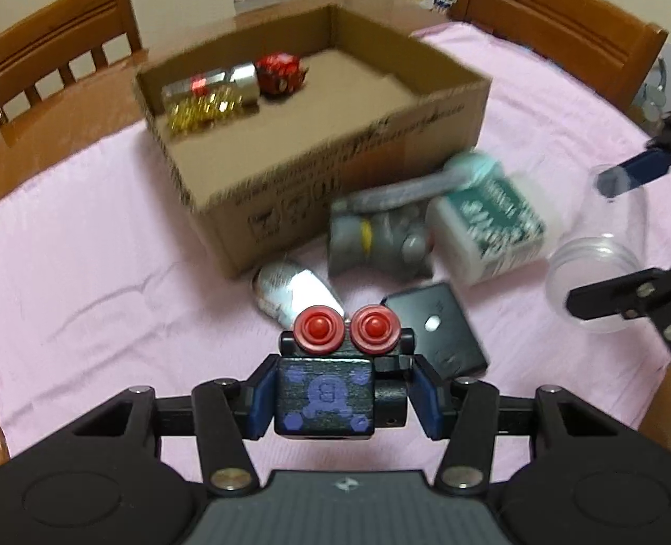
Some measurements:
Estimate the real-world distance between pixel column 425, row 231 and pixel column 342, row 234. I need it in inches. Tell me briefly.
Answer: It's about 2.2 in.
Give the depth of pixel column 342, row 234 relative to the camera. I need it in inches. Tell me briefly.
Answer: Roughly 9.5 in from the viewpoint.
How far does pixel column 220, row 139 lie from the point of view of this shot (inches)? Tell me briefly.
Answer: Approximately 13.2 in.
